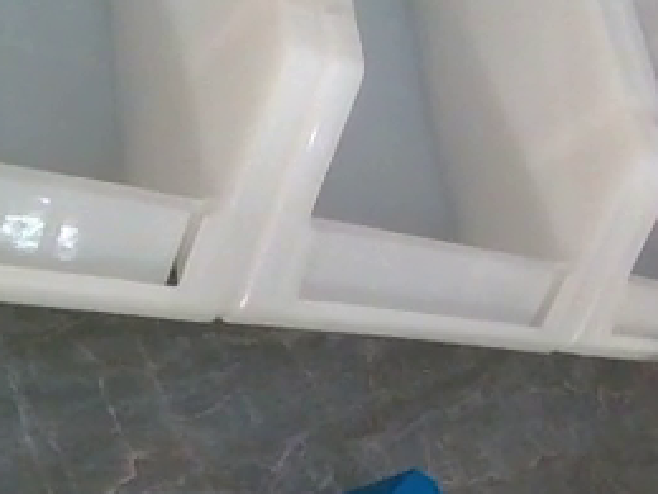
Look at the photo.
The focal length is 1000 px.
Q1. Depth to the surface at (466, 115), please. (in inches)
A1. 13.5

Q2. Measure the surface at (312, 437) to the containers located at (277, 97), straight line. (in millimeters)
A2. 102

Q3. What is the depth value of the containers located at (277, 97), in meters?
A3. 0.215

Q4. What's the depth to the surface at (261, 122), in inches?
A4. 8.5

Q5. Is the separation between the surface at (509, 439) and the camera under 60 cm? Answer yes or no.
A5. Yes

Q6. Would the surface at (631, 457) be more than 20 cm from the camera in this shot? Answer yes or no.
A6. Yes

